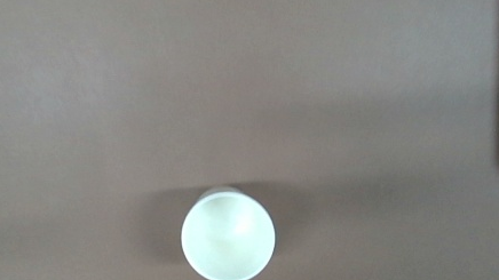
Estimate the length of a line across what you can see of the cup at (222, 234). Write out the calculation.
True size ≈ 7.9 cm
Edges: (188, 214), (268, 261)
Apparent size = √((268 − 188)² + (261 − 214)²) = 93 px
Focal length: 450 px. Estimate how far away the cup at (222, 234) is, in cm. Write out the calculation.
Distance = focal length × true size / apparent size = 450 × 7.9 / 93 = 38.2 cm
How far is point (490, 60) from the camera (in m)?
0.419
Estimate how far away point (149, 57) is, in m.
0.429
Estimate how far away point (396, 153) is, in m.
0.434
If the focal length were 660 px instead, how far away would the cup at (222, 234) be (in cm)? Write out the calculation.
Distance = focal length × true size / apparent size = 660 × 7.9 / 93 = 56.1 cm
